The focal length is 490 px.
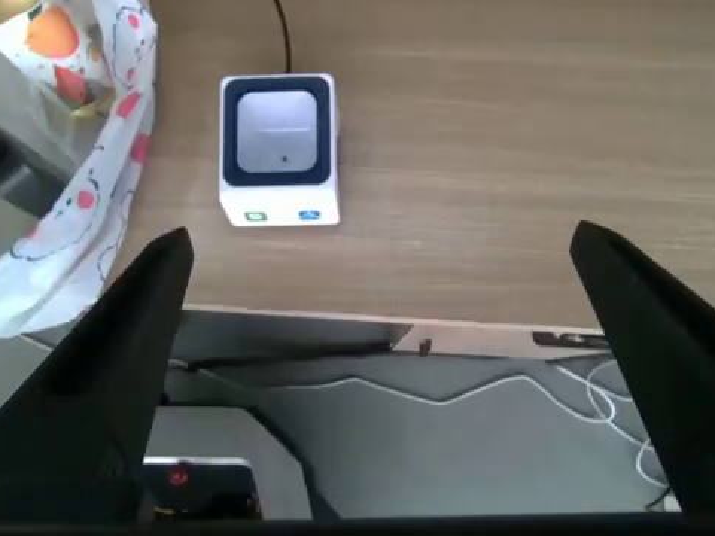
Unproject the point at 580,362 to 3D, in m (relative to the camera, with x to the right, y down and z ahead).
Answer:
(0.516, 0.219, 1.140)

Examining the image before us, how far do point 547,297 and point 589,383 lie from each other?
833mm

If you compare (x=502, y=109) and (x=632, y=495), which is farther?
(x=632, y=495)

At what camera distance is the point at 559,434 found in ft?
3.58

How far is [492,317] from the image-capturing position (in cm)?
41.0

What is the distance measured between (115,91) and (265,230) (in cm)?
20.2

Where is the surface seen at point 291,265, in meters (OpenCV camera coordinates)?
(-0.057, -0.002, 0.418)

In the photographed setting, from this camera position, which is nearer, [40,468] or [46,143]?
[40,468]

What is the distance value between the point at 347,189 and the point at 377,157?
4.2cm

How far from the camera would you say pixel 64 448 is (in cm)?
6.8

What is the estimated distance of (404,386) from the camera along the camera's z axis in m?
1.10

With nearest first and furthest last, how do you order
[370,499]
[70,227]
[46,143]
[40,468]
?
[40,468] < [70,227] < [46,143] < [370,499]

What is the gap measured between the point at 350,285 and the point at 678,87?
1.204 ft

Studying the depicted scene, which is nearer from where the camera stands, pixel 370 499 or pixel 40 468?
pixel 40 468

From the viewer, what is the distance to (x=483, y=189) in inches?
17.27

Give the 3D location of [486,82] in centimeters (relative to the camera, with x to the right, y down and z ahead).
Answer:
(12.3, -17.8, 46.7)

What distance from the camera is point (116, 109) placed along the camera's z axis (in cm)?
38.2

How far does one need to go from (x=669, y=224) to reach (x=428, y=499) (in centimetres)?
81.8

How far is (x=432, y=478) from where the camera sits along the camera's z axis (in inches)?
41.46

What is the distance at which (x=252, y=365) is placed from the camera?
1.10m

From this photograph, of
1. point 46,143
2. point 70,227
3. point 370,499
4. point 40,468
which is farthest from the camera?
point 370,499

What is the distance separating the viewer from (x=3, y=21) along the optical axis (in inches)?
13.41

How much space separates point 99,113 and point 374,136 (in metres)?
0.26
